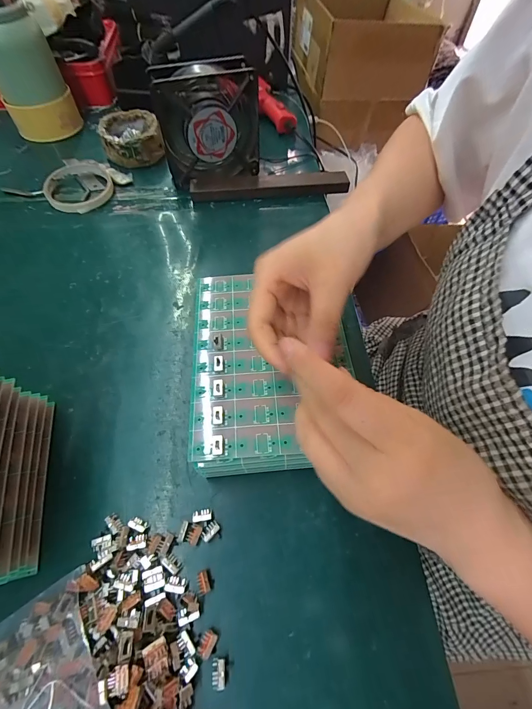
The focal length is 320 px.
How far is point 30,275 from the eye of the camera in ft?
1.166

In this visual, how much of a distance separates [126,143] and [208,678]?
1.828 ft

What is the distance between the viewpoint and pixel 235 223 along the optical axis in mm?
403

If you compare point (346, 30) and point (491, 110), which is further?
point (346, 30)

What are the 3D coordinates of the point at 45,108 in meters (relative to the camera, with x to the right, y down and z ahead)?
(-0.316, -0.353, 0.458)

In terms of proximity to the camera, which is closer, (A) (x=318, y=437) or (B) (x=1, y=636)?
(A) (x=318, y=437)

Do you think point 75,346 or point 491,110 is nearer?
point 491,110

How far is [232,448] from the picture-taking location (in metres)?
0.220

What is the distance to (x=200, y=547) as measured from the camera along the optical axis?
22.5 cm

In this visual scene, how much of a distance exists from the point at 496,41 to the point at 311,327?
21.1cm

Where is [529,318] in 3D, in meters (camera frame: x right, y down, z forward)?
(0.144, -0.020, 0.175)

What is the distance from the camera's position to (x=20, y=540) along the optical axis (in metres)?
0.210

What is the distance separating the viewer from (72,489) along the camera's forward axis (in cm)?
24.2

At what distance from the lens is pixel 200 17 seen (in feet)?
1.497

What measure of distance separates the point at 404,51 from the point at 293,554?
1010 millimetres

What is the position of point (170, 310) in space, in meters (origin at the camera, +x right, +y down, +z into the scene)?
(-0.099, -0.046, 0.332)

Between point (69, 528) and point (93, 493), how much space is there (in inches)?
1.01

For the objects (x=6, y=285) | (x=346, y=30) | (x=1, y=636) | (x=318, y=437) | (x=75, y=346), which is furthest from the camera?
(x=346, y=30)

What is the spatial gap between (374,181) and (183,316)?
0.694 ft

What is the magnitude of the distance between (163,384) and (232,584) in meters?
0.163

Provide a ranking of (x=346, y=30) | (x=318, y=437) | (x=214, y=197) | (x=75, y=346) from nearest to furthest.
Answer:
(x=318, y=437) → (x=75, y=346) → (x=214, y=197) → (x=346, y=30)

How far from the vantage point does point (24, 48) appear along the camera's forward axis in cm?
41.2

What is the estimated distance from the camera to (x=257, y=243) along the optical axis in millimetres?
387
